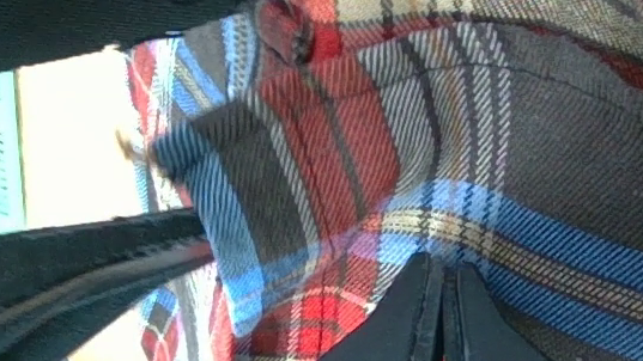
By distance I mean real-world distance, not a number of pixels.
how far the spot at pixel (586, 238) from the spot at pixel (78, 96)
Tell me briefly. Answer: Around 32.3cm, point to point.
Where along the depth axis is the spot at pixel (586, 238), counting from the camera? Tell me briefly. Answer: Maybe 12.3cm.
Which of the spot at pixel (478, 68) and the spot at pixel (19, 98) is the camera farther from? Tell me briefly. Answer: The spot at pixel (19, 98), by depth.
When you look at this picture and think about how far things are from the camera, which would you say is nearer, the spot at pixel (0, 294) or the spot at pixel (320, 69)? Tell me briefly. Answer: Going with the spot at pixel (0, 294).
